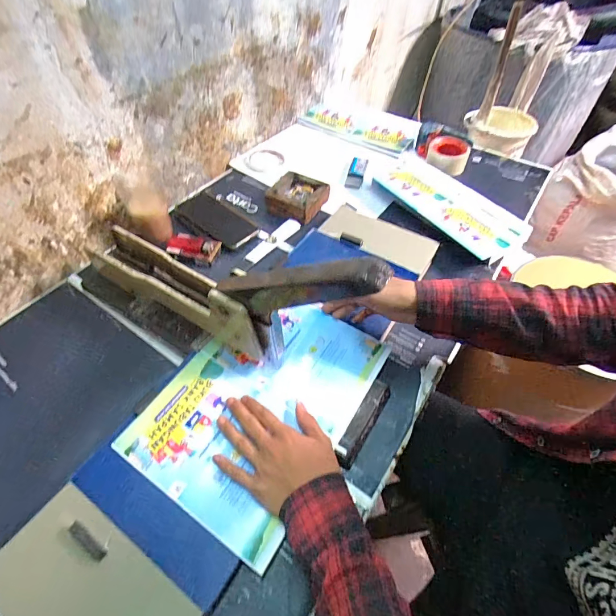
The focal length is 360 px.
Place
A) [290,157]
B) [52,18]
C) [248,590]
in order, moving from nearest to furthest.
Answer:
[248,590] < [52,18] < [290,157]

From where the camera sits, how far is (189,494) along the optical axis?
1.300 feet

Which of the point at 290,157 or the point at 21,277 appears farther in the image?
the point at 290,157

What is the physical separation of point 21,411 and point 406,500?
0.59 m

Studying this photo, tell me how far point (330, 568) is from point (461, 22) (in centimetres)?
185.8

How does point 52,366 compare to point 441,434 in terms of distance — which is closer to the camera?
point 52,366

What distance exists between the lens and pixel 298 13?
789 millimetres

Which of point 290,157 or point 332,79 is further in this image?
point 332,79

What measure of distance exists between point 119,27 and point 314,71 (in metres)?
0.55

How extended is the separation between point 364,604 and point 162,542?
21.0cm

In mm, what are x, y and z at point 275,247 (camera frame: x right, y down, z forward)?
(-62, -113, 672)

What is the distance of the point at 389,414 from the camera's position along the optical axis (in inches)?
19.19

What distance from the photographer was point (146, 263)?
564 millimetres

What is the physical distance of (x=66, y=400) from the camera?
1.672 feet

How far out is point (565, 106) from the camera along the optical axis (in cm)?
132.5

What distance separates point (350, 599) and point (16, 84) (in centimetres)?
68.3

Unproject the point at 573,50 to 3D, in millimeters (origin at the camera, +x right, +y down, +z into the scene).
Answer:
(876, -849, 1204)

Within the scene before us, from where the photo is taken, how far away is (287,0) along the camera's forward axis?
0.73 m

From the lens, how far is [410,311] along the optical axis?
439 mm

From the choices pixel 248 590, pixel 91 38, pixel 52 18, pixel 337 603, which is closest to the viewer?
pixel 337 603

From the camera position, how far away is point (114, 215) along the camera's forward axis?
0.66 metres

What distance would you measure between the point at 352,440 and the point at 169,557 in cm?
22.7

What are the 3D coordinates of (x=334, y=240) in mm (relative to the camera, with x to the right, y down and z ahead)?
(47, -122, 658)
